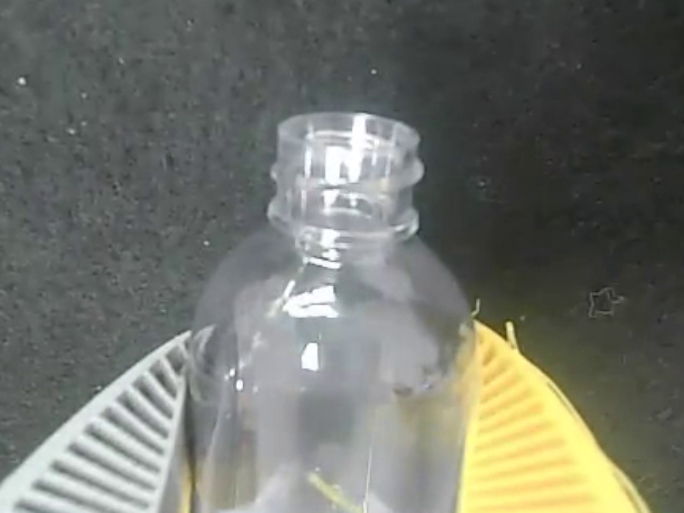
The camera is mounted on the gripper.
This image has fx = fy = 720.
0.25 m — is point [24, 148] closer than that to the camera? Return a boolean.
True
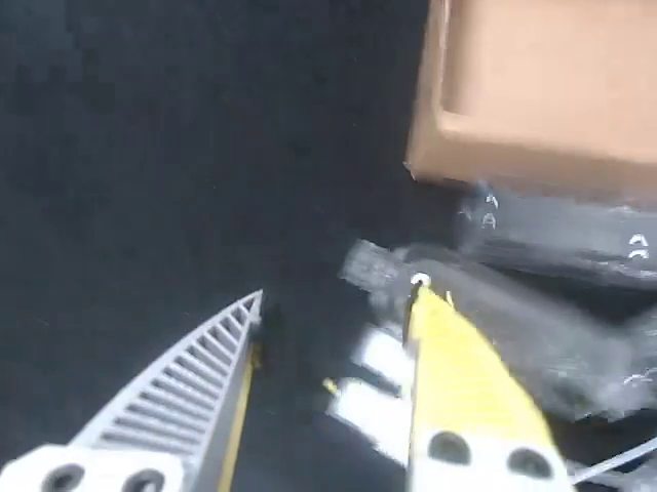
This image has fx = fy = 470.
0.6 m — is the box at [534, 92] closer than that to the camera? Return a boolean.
True
